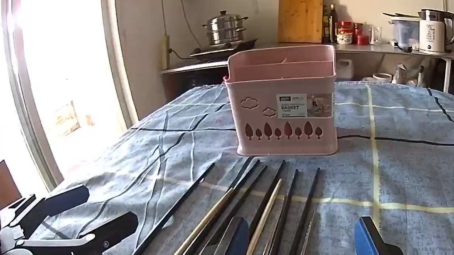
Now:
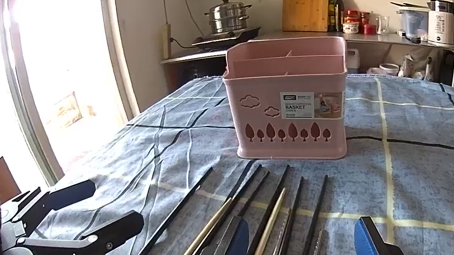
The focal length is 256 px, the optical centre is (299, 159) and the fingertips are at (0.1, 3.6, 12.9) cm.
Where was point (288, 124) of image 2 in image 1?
[284, 123]
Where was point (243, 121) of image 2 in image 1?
[243, 121]
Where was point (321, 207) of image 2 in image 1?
[314, 194]
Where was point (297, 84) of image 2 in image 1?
[291, 86]
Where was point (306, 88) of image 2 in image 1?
[300, 90]
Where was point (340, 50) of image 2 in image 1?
[330, 56]
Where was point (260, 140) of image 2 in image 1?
[258, 139]
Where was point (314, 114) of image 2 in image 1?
[307, 114]
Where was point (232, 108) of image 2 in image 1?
[233, 109]
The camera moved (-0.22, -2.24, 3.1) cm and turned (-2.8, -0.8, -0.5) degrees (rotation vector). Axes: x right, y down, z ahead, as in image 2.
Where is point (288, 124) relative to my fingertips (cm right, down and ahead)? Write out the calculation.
In image 1: (284, 123)
Lens distortion: small
With the camera's turn undone = (284, 123) rotated by (2.8, 0.8, 0.5) degrees = (288, 110)
Parallax in y = 110 - 124 = -14 px
Pixels from centre = 110 - 159 = -49 px
Depth = (focal length × move down - pixels from centre × move ahead) / parallax = (256 × (-2.24) - (-49) × 3.1) / (-14) = (-573.44 - (-151.9)) / (-14) = -421.54 / (-14) = 30.1 cm
Right of the camera = (x - centre x) × depth / focal length = (288 - 299) × 30.1 / 256 = -1.3 cm
Down from the camera = (y - centre y) × depth / focal length = (124 - 159) × 30.1 / 256 = -4.1 cm
From the fingertips = (right, down, depth) - fingertips = (-1.3, -4.1, 30.1) - (0.1, 3.6, 12.9) = (-1.4, -7.7, 17.2) cm
Would the fingertips close on that exact spot? no
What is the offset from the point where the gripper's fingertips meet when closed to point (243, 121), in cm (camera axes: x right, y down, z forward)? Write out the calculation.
In image 1: (243, 121)
Lens distortion: small
With the camera's turn undone = (243, 121) rotated by (2.8, 0.8, 0.5) degrees = (247, 108)
Parallax in y = 108 - 121 = -13 px
Pixels from centre = 108 - 159 = -51 px
Depth = (focal length × move down - pixels from centre × move ahead) / parallax = (256 × (-2.24) - (-51) × 3.1) / (-13) = (-573.44 - (-158.1)) / (-13) = -415.34 / (-13) = 31.9 cm
Right of the camera ≈ -7.2 cm
Down from the camera ≈ -4.8 cm
From the fingertips = (right, down, depth) - fingertips = (-7.2, -4.8, 31.9) - (0.1, 3.6, 12.9) = (-7.3, -8.4, 19.0) cm
Would the fingertips close on that exact spot? no
